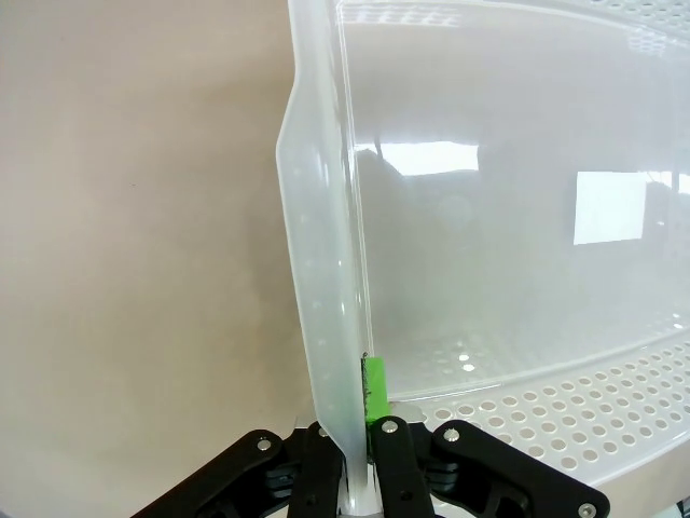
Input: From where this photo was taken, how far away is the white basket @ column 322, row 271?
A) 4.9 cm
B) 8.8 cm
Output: B
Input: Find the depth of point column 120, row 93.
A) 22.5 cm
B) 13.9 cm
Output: B
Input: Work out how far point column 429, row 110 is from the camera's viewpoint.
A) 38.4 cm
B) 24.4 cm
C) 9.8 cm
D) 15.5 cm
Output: D
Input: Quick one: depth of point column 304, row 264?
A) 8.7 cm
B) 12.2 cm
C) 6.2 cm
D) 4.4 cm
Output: A
